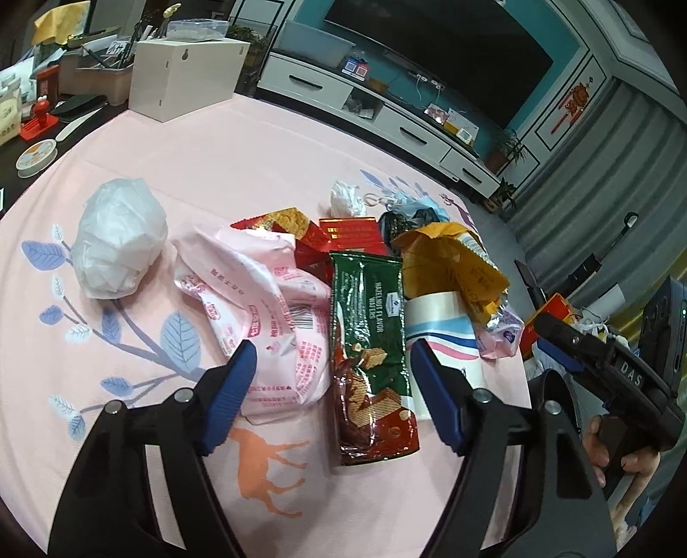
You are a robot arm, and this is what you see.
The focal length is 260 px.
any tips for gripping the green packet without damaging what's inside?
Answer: Close the jaws slowly and grip it lightly, since the contents could get crushed.
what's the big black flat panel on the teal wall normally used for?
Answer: watching TV or video
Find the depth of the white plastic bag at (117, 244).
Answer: 102 mm
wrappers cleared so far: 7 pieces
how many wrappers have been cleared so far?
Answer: 7 pieces have been cleared so far.
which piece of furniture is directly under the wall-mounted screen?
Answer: A long white cabinet with drawers is under the screen.
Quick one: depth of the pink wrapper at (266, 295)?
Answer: 135 mm
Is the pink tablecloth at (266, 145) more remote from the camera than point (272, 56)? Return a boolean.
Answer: False
